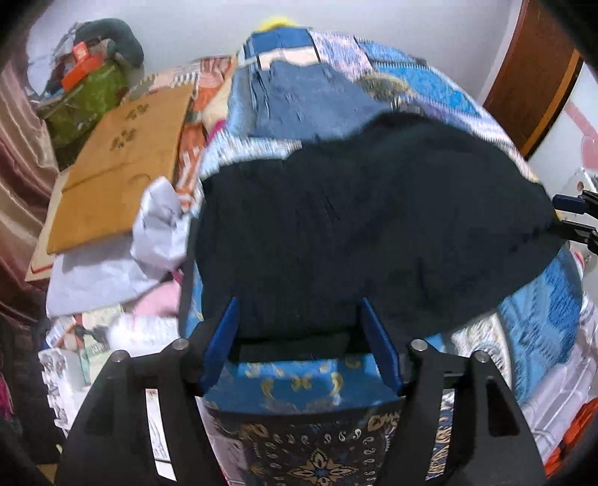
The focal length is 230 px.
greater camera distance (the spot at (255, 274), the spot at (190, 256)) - The spot at (190, 256)
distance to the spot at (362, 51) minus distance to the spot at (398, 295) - 395 mm
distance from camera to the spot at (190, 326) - 160 mm
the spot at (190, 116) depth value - 528 mm
